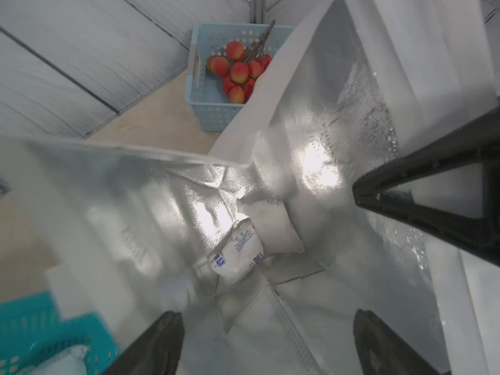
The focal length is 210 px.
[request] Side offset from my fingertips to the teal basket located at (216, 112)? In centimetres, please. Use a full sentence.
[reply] The left-right offset of the teal basket located at (216, 112) with respect to the end effector is 7.9 centimetres to the left.
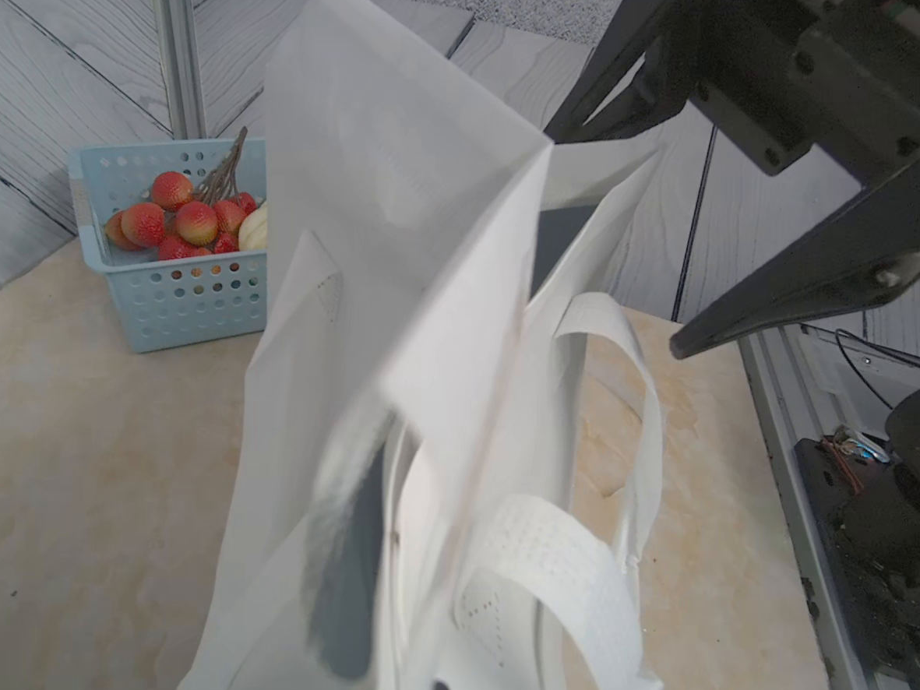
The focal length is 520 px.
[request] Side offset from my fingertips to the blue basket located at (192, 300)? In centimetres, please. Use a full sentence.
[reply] The left-right offset of the blue basket located at (192, 300) with respect to the end effector is 15.4 centimetres to the left.
